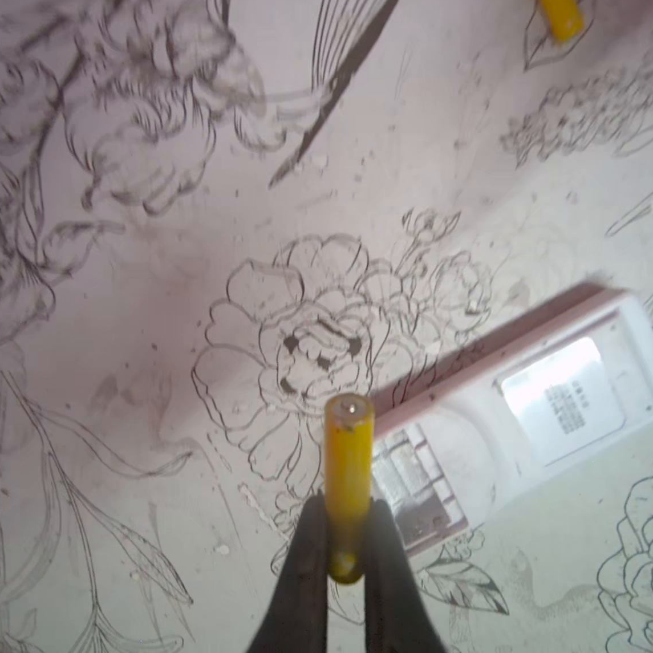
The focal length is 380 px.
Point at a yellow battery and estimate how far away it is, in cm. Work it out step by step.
Position in the image: (349, 460)
Edge pixels: (342, 584), (350, 393)
Apparent size = √((350 − 342)² + (584 − 393)²) = 191 px
Physical size ≈ 4.4 cm
Depth = focal length × physical size ÷ apparent size = 380 × 4.4 ÷ 191 = 8.8 cm
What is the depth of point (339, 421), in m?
0.08
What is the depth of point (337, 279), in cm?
17.2
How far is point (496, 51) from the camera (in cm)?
16.3
